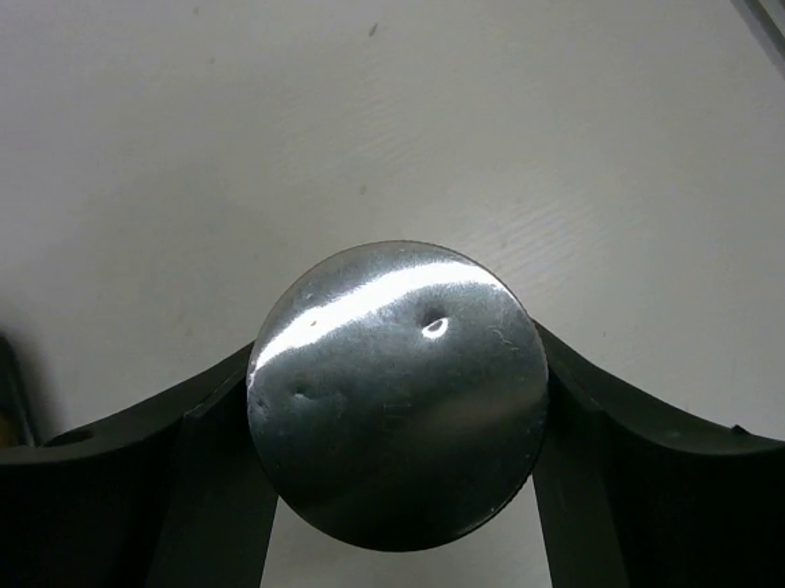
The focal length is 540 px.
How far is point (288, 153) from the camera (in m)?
0.272
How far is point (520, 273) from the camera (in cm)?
26.2
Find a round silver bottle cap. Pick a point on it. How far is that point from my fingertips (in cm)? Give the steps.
Where the fingertips would meet: at (407, 335), depth: about 14.9 cm
Round silver bottle cap: at (397, 375), depth: about 9.5 cm
Ahead = object depth - fingertip depth = 9.5 - 14.9 = -5.4 cm
Right of the fingertips: about 0.0 cm
Down from the fingertips: about 0.0 cm
Straight-line distance = sqrt(ahead^2 + right^2 + down^2) = sqrt((-5.4)^2 + 0.0^2 + 0.0^2) = 5.4 cm
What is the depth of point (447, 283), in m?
0.101
